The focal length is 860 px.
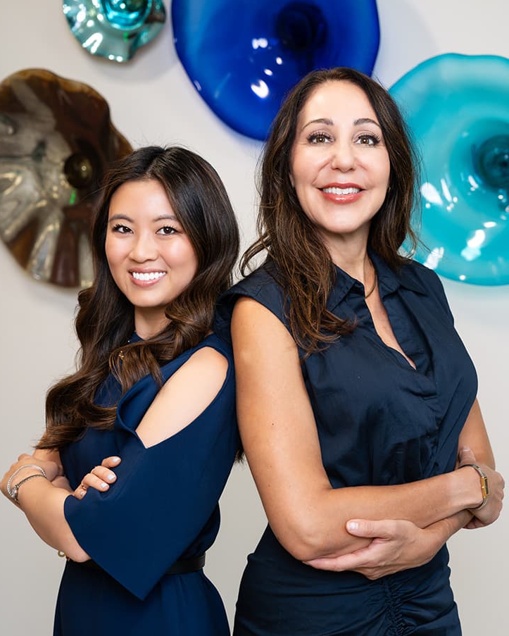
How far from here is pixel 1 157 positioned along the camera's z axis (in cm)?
329

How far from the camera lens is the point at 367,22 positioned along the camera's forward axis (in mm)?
2918

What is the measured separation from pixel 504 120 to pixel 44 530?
2.00 metres

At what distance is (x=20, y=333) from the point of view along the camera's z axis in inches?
136

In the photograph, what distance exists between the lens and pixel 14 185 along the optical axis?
3318mm

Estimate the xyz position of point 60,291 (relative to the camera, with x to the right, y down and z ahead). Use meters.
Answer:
(-0.78, -0.10, 3.43)

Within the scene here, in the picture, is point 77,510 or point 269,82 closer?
point 77,510

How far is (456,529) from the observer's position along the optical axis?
1.76 metres

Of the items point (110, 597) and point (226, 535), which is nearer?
point (110, 597)

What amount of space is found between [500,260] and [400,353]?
1.22 metres

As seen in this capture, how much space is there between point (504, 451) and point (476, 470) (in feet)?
4.02

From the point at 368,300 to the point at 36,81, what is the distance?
188 centimetres

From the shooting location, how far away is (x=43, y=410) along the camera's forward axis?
3466 mm

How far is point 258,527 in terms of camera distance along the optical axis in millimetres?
3201

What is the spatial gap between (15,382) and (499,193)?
2.01 metres

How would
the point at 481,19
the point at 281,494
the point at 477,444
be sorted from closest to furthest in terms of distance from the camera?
1. the point at 281,494
2. the point at 477,444
3. the point at 481,19

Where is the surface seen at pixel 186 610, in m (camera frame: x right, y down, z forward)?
(-0.14, 0.59, 1.74)

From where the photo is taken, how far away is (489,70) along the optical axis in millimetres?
2805

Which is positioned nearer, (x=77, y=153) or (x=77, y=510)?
(x=77, y=510)

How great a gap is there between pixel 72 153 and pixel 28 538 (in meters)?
1.54

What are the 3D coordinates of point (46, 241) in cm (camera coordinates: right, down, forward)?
(-81, -30, 334)

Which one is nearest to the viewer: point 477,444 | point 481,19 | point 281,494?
point 281,494

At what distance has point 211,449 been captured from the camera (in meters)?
1.69
